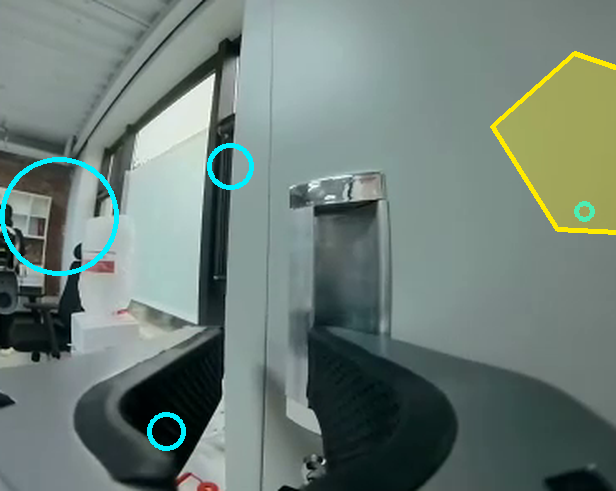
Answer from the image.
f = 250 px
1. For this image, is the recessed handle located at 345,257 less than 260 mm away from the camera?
yes
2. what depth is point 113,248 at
Judging by eye, point 113,248 is 985 mm from the camera.
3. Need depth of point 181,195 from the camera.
The depth of point 181,195 is 1549 mm.
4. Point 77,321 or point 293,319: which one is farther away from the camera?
Between point 77,321 and point 293,319, the more distant from the lens is point 77,321.
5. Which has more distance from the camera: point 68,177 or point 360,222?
Of point 360,222 and point 68,177, the one with the larger depth is point 68,177.
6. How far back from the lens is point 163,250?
The distance between the lens and point 163,250 is 1652 mm.
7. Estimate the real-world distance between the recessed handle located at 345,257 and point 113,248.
Going straight from the recessed handle located at 345,257 to point 113,248 covers 1280 mm.
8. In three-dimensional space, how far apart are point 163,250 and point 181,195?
The estimated distance from point 181,195 to point 163,250 is 443 mm.
